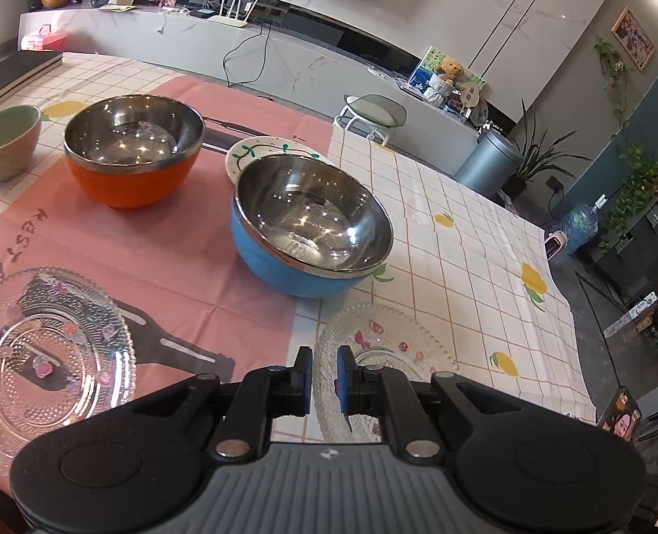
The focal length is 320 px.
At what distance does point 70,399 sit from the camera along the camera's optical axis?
13.9 cm

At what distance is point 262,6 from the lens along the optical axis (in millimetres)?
1312

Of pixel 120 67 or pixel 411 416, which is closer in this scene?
pixel 411 416

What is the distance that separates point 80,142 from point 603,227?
307.2cm

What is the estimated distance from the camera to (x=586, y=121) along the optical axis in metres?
1.558

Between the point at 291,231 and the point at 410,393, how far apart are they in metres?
0.190

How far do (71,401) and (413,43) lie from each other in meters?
1.972

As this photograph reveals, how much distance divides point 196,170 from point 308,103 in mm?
1436

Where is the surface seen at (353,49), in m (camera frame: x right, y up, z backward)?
(0.142, 1.243, -1.541)

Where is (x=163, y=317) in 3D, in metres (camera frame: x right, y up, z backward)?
(-0.117, -0.036, -0.207)

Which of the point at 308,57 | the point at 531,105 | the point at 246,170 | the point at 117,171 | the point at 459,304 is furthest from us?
the point at 531,105

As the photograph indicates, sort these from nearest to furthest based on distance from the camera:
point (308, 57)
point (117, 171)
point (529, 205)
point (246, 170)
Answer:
point (117, 171) < point (246, 170) < point (308, 57) < point (529, 205)

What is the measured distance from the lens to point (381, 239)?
0.837 feet

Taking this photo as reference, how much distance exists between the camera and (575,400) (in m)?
0.340

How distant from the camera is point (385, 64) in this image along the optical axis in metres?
1.605

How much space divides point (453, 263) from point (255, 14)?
5.773 feet

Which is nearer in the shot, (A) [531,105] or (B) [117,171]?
(B) [117,171]

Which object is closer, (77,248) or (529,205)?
(77,248)

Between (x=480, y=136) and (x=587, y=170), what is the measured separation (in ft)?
3.842

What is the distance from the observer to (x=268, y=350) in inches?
8.96

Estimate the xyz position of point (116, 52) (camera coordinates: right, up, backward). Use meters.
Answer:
(-1.201, 1.240, -1.235)

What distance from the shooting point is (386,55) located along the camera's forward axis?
5.121ft

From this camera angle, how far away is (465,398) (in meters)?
0.079
